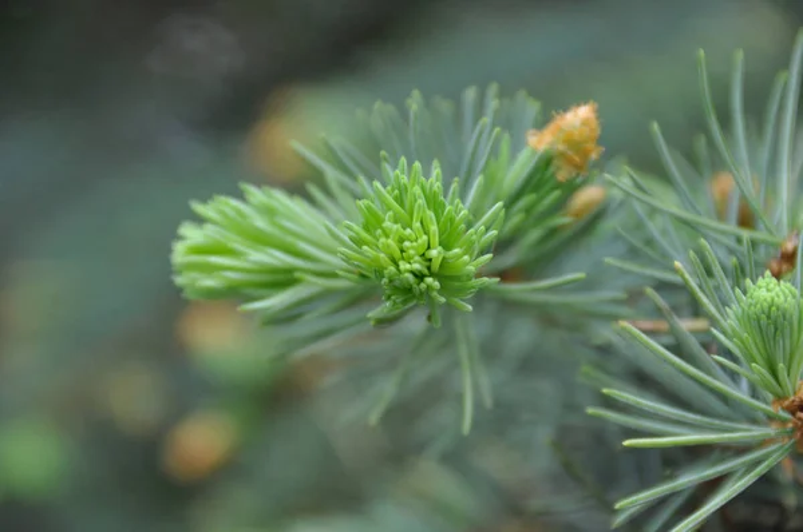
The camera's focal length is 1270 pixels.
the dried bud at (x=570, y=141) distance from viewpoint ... 22.3 cm.
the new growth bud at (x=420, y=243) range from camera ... 20.1 cm.
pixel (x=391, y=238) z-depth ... 20.0 cm.
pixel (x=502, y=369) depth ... 28.8 cm.
